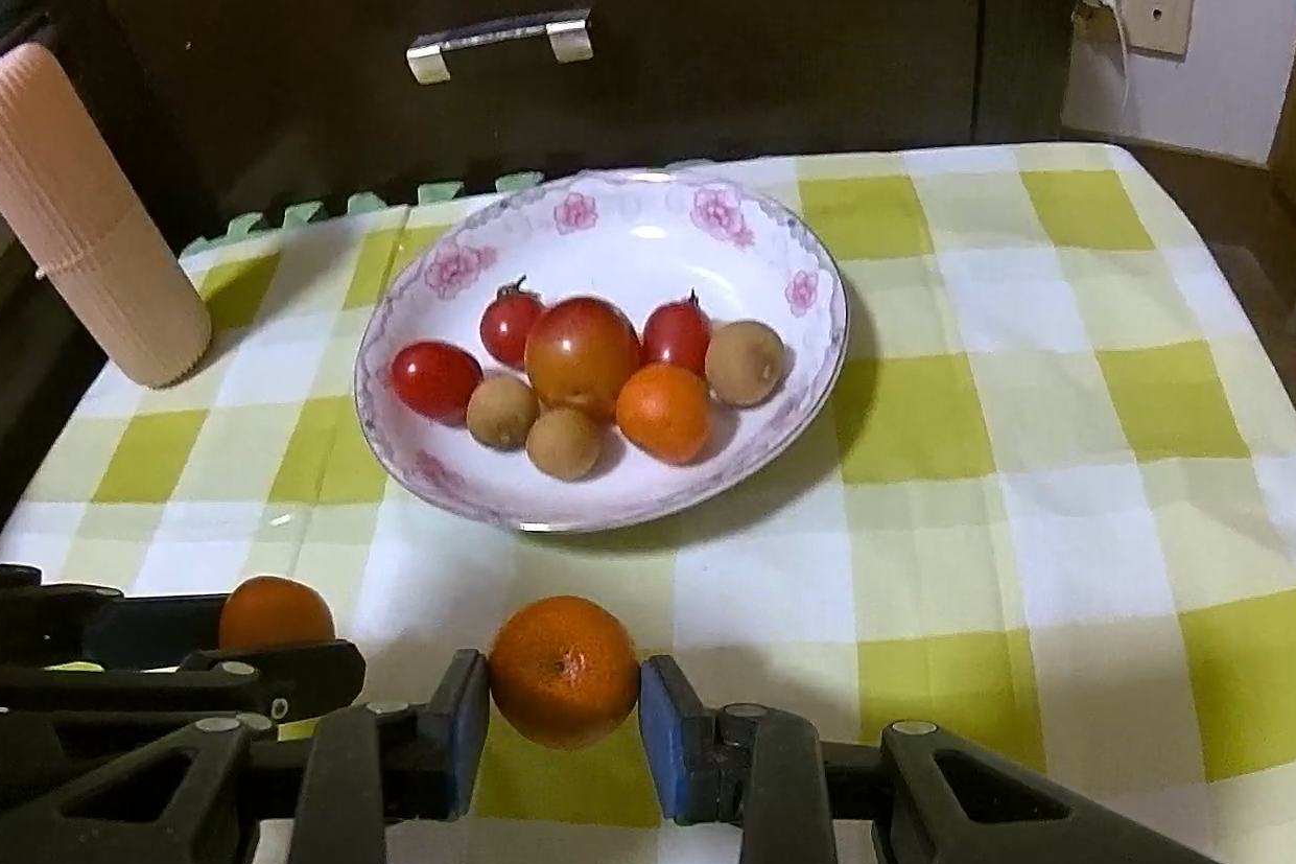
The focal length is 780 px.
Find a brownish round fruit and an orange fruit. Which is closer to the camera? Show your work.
Brownish round fruit: at (747, 357), depth ≈ 24.8 cm
Orange fruit: at (561, 663), depth ≈ 13.6 cm
Comparison: 13.6 < 24.8
Closer: orange fruit
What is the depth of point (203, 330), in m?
0.364
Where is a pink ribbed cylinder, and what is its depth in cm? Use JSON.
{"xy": [21, 126], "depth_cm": 23.5}
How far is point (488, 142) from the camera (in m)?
0.379
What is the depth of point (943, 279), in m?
0.281
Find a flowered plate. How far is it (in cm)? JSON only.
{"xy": [636, 239], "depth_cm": 32.2}
